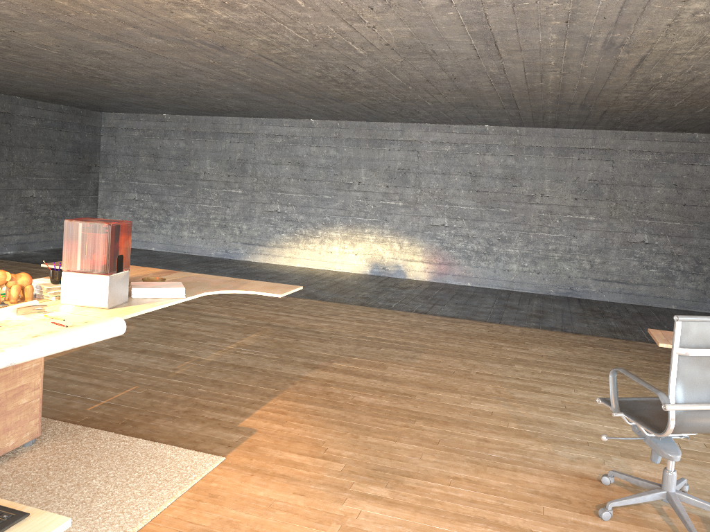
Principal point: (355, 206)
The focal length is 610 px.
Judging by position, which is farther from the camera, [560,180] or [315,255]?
[315,255]

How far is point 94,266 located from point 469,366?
3113 mm

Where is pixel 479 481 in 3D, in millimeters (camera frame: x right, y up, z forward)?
(641, -1414, 3150)

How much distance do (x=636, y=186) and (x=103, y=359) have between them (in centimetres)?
773

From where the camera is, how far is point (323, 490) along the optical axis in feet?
9.68

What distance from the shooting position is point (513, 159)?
31.8 feet

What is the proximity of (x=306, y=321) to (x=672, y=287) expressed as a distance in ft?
19.2

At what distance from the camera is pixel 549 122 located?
8.73 meters

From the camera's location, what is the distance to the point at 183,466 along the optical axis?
309 cm

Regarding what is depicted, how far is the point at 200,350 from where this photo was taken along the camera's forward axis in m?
5.11

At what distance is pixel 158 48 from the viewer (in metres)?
5.22

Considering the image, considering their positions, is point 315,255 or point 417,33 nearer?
point 417,33

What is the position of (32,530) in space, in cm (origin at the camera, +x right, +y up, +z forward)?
(-67, -67, 127)

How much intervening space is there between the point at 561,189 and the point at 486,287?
194cm

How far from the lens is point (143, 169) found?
11.7m

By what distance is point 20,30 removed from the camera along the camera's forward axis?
4856mm

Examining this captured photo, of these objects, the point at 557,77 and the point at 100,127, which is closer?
the point at 557,77

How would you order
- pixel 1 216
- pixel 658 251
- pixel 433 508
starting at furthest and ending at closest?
pixel 1 216, pixel 658 251, pixel 433 508

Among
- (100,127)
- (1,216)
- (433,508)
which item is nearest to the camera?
(433,508)

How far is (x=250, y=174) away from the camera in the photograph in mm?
11067

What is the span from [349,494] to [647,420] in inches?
56.7

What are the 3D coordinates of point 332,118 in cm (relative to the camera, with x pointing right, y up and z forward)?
(-38, 148, 1028)

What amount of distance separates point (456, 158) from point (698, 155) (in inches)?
138
